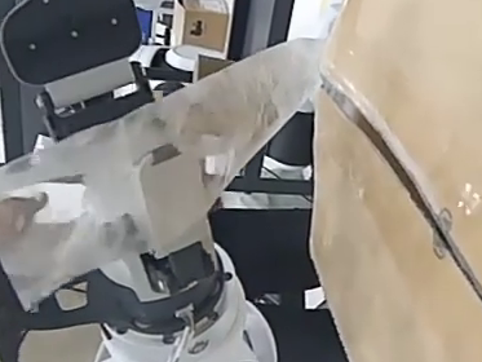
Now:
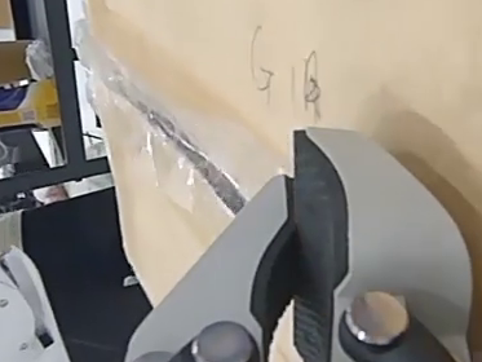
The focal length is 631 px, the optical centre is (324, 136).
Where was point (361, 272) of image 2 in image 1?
moved
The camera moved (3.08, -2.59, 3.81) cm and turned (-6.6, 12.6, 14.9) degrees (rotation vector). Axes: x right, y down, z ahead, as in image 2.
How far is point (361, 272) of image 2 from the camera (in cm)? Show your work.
In image 1: it moved, so can't triangulate
Depth ~ 9.0 cm
